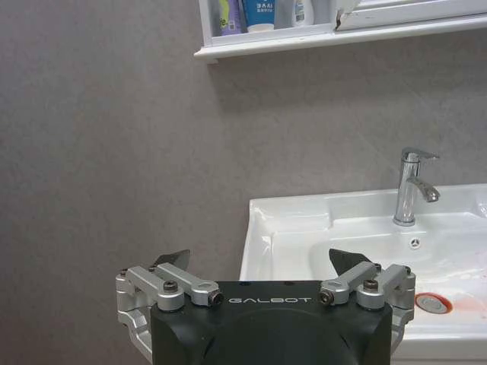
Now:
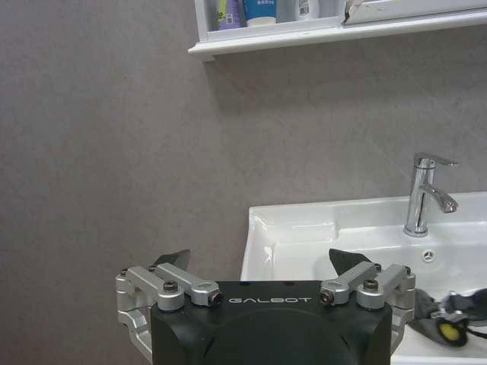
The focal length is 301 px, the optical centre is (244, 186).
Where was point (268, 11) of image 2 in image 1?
[267, 18]
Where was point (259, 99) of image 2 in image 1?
[259, 98]
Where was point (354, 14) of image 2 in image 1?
[345, 22]
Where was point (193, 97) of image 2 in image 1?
[198, 97]
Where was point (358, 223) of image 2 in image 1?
[351, 214]
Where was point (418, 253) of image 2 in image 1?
[406, 241]
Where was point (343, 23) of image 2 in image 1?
[335, 30]
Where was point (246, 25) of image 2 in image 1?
[246, 31]
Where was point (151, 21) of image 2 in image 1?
[159, 27]
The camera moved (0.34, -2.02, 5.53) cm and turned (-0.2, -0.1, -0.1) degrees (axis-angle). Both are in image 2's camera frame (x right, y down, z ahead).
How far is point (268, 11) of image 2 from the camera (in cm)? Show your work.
In image 1: (267, 18)
Lens distortion: small
Without the rotation = (267, 18) rotated by (0.2, 0.1, 0.1) degrees = (268, 17)
Shift in y = 17 − 11 = 6 px, too small to triangulate
Estimated depth ≈ 57.7 cm
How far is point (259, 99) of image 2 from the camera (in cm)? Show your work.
In image 1: (259, 98)
Lens distortion: small
Without the rotation = (259, 98) rotated by (0.2, 0.1, 0.1) degrees = (260, 97)
Shift in y = 97 − 99 = -2 px, too small to triangulate
Estimated depth ≈ 71.3 cm
